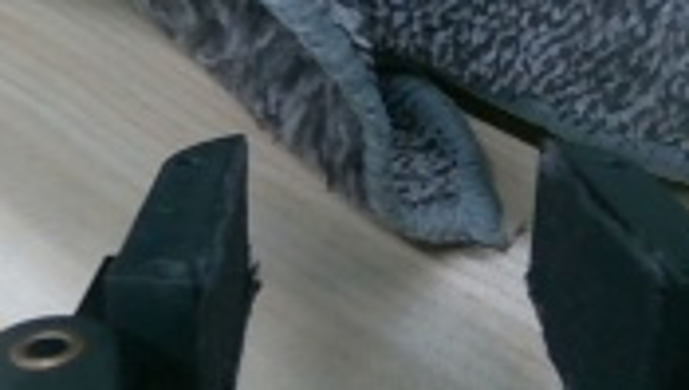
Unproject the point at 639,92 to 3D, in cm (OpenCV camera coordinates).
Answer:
(3.6, -1.3, 10.5)

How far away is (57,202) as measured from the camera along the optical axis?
0.135m

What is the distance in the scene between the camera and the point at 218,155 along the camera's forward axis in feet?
0.301

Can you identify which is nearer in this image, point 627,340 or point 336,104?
point 627,340

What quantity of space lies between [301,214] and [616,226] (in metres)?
0.062

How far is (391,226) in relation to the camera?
127 mm

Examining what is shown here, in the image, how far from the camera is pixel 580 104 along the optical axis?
10.8 centimetres

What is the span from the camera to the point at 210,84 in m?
0.143

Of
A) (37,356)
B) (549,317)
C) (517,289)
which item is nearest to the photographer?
(37,356)

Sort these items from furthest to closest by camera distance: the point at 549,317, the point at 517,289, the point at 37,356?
the point at 517,289 → the point at 549,317 → the point at 37,356

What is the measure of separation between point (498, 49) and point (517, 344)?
0.041m

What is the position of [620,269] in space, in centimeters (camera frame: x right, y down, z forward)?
(2.4, 0.6, 7.5)

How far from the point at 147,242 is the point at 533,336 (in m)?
0.064

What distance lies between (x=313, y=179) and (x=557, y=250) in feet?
0.169

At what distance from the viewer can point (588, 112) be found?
0.354 feet

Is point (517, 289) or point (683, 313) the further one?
point (517, 289)

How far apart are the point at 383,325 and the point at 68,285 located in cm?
4.8

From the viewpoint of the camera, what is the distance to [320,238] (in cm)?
12.9

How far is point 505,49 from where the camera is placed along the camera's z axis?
4.80 inches

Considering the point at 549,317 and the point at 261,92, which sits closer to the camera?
the point at 549,317

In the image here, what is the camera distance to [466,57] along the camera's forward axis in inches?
5.06

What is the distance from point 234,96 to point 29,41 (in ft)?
0.136

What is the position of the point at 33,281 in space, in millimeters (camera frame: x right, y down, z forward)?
(-47, 13, 129)
